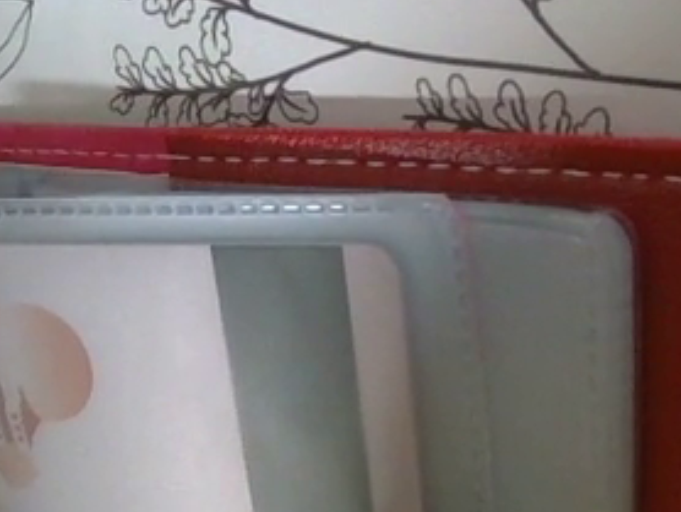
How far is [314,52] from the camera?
88 millimetres

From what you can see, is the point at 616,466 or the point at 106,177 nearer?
the point at 616,466

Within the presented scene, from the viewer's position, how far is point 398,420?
86 mm

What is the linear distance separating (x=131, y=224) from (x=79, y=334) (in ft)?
0.047

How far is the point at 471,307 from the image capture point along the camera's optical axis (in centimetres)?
8.0

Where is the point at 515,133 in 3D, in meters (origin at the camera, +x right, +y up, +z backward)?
(0.015, 0.010, -0.079)

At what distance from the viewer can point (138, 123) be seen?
0.101 meters

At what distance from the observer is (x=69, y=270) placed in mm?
99

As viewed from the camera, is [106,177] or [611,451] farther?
[106,177]

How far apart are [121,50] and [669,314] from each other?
60 millimetres

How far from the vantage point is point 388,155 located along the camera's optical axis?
0.272ft

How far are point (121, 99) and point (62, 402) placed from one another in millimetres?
33

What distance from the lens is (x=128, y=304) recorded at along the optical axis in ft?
0.318

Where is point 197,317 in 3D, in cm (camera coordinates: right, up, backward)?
(-1.4, -0.6, -9.3)

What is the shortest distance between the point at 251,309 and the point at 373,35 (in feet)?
0.090

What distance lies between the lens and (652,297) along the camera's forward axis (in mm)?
75

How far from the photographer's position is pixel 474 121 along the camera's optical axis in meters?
0.082

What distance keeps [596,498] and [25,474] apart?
0.211ft

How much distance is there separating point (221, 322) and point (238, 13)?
29 millimetres

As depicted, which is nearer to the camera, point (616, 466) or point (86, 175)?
point (616, 466)

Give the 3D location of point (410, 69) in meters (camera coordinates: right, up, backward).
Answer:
(0.006, 0.016, -0.083)
